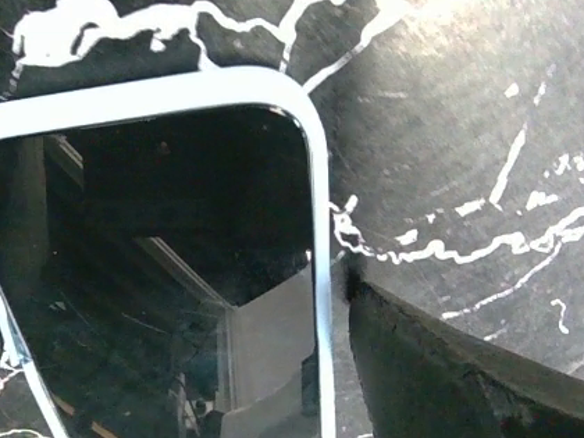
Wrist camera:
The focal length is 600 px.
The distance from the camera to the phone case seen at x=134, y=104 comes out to 0.11 metres.
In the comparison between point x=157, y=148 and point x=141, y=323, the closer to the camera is point x=157, y=148.
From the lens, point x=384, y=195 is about 0.14 metres away.
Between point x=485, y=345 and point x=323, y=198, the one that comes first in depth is point x=485, y=345.
